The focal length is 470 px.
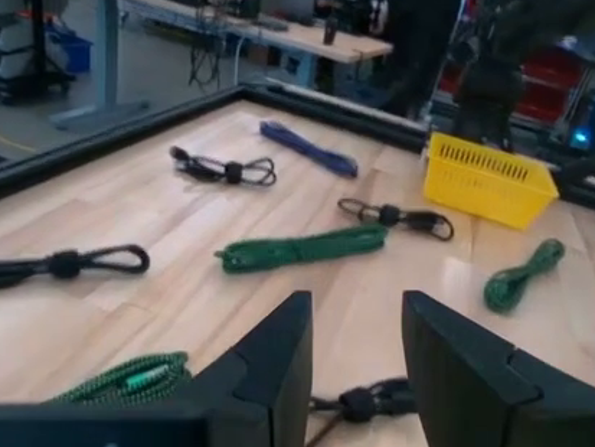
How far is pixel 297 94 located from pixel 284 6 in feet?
5.796

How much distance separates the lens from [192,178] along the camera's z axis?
0.495m

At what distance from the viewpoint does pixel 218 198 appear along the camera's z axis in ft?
1.525

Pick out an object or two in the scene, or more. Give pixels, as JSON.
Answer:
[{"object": "black cable", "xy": [356, 400]}]

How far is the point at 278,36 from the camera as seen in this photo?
1.935 meters

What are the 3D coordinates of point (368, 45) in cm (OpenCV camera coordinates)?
(33.9, -84.9, 222.6)

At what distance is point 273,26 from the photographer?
80.41 inches

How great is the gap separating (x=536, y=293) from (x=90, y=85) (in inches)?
138.70

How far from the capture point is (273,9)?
2.367 meters

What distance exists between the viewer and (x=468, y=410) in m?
0.068

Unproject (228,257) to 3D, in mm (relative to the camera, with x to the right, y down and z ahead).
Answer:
(-52, 26, 359)

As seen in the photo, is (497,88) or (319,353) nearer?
(319,353)

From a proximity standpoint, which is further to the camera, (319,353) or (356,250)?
(356,250)

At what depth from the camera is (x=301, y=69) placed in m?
2.149

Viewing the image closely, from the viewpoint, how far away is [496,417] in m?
0.060

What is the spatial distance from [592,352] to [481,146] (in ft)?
1.166

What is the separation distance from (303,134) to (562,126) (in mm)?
3710

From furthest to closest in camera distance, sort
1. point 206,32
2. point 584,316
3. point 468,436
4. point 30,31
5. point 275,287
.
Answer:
point 30,31
point 206,32
point 584,316
point 275,287
point 468,436
